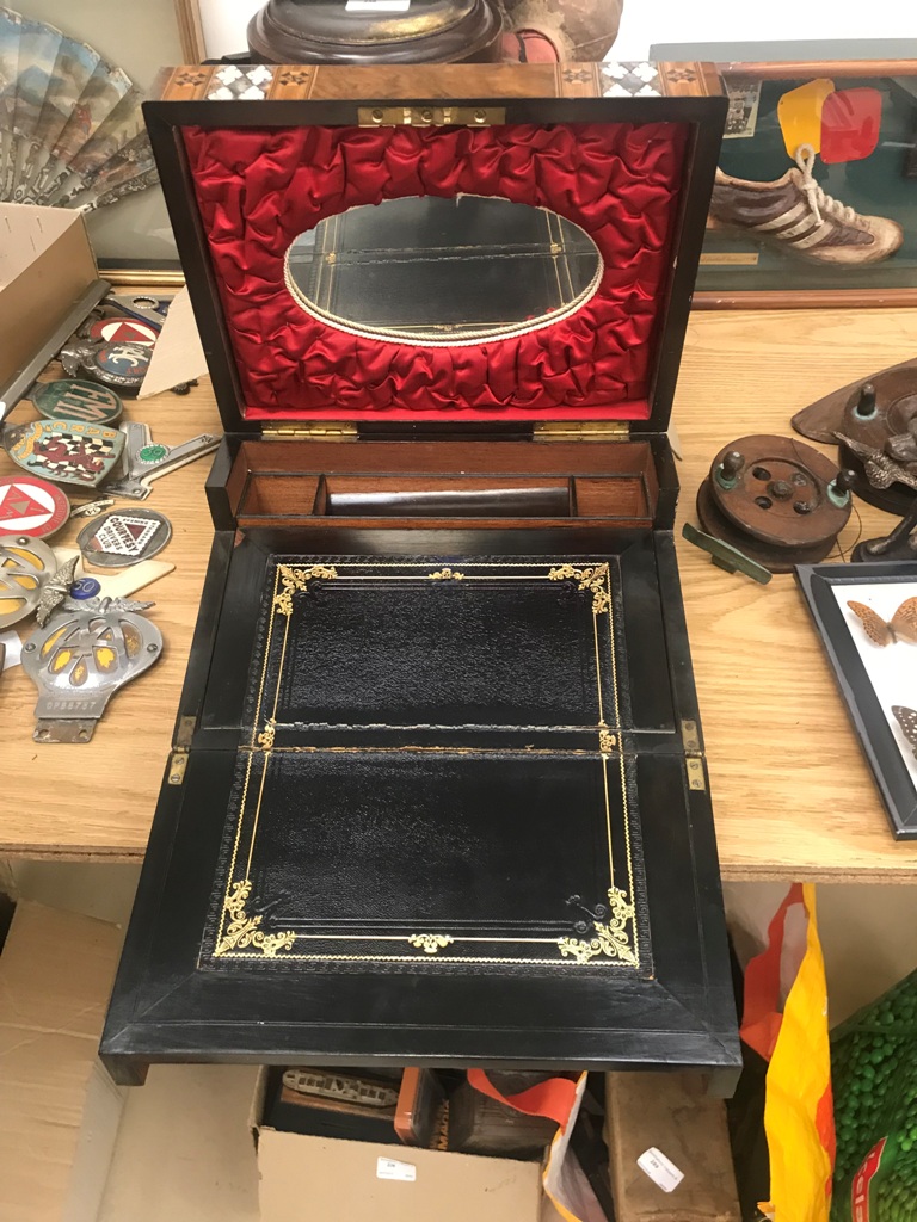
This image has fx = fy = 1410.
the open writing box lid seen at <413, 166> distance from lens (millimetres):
721
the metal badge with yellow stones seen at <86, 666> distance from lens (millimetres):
784
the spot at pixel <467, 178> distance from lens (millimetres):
726
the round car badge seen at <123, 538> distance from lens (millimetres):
849
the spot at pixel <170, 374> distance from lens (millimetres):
928
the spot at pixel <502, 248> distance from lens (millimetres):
852
